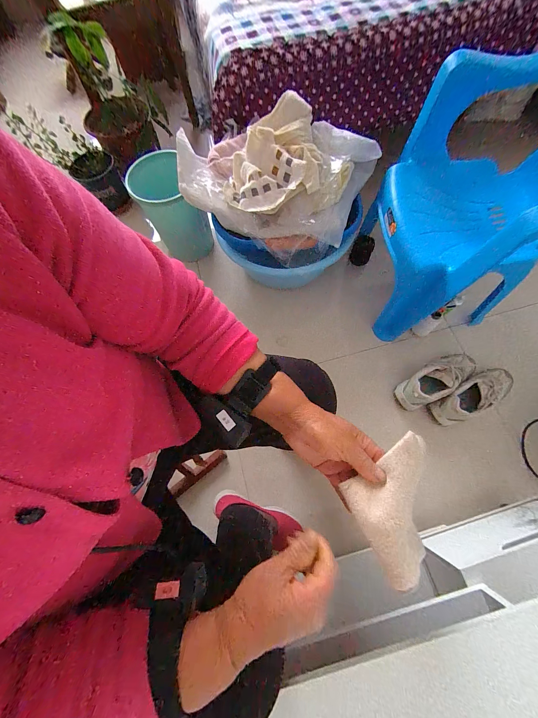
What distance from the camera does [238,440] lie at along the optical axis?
40.8 centimetres

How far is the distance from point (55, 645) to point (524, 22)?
164.0 centimetres

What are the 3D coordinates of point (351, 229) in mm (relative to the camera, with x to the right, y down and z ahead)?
(239, -374, 748)

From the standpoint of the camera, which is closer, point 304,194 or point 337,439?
point 337,439

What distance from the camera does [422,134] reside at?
2.167ft

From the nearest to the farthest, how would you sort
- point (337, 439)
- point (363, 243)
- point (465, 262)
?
1. point (337, 439)
2. point (465, 262)
3. point (363, 243)

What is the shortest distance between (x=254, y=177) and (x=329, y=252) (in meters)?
0.270

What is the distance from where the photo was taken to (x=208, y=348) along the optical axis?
0.302 meters

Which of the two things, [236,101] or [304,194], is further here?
[236,101]

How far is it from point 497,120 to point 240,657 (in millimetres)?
1626

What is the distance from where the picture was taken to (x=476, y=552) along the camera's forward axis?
513 mm

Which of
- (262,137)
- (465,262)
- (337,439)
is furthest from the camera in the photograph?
(465,262)

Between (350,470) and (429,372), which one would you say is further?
(429,372)

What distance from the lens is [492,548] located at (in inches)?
20.14

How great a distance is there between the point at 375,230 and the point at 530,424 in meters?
0.725

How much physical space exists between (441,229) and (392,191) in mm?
193

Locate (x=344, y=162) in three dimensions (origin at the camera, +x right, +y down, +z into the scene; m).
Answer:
(0.184, -0.480, 0.633)

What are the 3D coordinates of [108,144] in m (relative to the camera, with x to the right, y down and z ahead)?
(-0.744, -0.993, 1.195)

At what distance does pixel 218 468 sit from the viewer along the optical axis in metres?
0.752

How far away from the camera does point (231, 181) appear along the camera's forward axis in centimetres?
68.5

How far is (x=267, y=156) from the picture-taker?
63.5cm

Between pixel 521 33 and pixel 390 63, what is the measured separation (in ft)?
1.621

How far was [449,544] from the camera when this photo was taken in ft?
1.875
